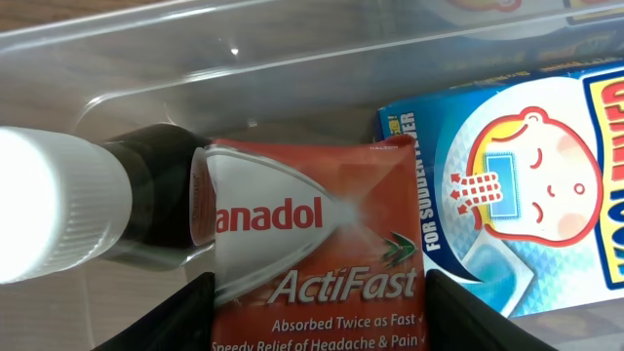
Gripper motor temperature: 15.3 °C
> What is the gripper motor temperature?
The gripper motor temperature is 15.3 °C.
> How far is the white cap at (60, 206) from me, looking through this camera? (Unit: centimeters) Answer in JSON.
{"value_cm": 6.1}
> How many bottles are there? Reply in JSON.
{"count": 1}
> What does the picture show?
A dark gripper is at a red Panadol ActiFast pack in a clear plastic container, between a dark bottle with a white cap and a blue box with a cartoon child's face.
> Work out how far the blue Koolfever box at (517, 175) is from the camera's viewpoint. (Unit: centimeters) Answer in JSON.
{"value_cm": 13.7}
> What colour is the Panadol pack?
Mostly red
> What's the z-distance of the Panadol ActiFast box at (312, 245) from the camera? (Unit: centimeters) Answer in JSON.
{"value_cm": 8.3}
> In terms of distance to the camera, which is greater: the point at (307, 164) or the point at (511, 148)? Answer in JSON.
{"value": "point at (511, 148)"}
